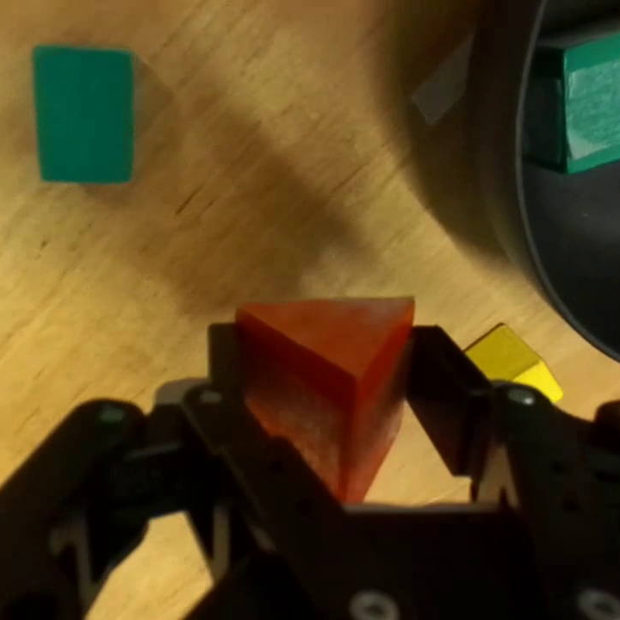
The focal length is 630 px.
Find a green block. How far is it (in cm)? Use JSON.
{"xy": [83, 76], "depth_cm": 15.4}
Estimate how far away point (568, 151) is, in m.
0.187
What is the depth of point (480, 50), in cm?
17.1
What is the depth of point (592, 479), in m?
0.094
